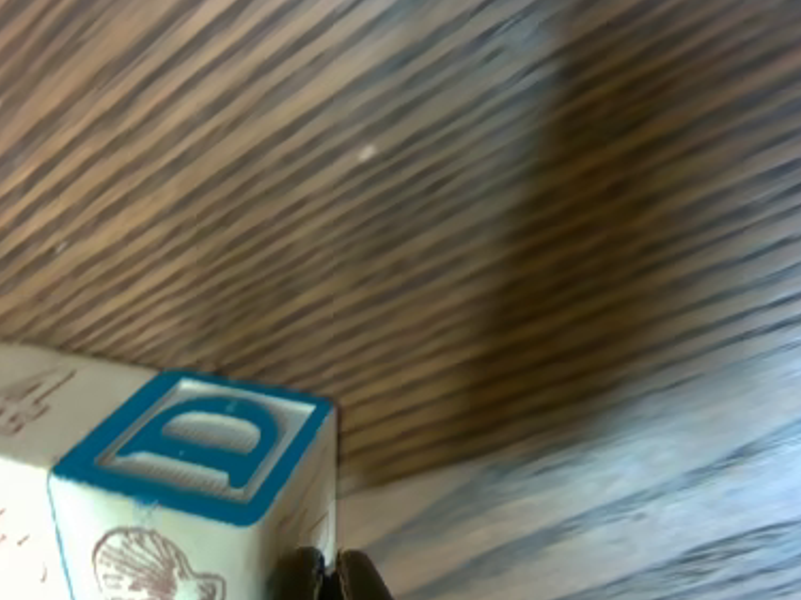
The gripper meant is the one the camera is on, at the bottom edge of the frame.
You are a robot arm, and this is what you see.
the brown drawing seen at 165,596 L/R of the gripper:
Left
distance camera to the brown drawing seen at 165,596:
0.09 m
